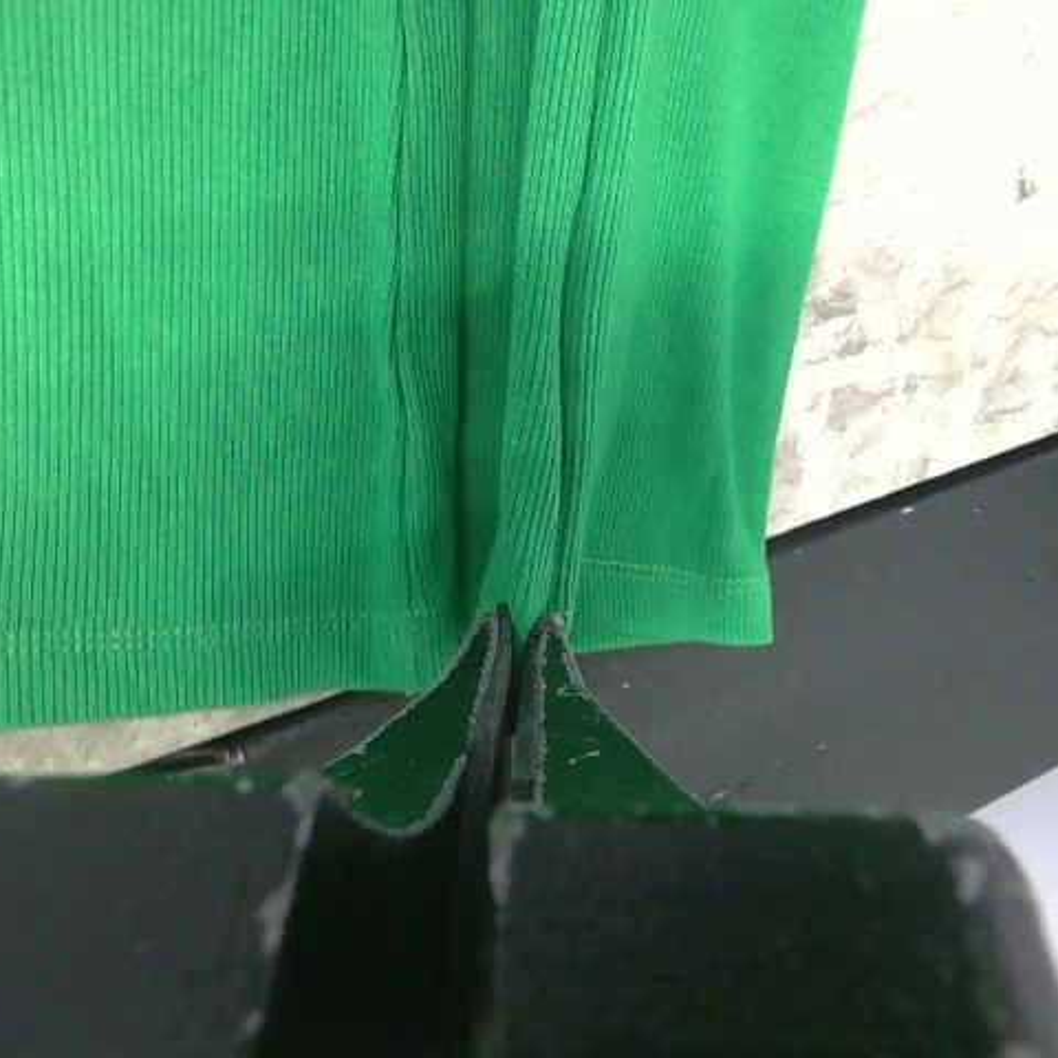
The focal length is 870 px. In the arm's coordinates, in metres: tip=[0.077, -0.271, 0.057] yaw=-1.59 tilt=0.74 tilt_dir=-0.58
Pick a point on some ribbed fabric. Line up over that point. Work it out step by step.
Ribbed fabric: at (303, 331)
Spot straight below the gripper: (471, 588)
Offset right in the image ~ -0.028 m
Offset up in the image ~ 0.050 m
Image right, in the arm's axes = (cos(yaw), sin(yaw)) = (cos(-1.59), sin(-1.59)) = (-0.019, -1.000)
Image up, in the arm's axes = (-sin(yaw), cos(yaw)) = (1.000, -0.019)
Move = offset right * image right + offset up * image up = -0.028 * (-0.019, -1.000) + 0.050 * (1.000, -0.019) = (0.051, 0.027) m
Goal = tip + move = (0.077, -0.271) + (0.051, 0.027) = (0.128, -0.244) m
Distance to move = sqrt(0.051**2 + 0.027**2) = 0.058 m
Lined up before the move (within 0.02 m)? 0.058 >= 0.02, so no
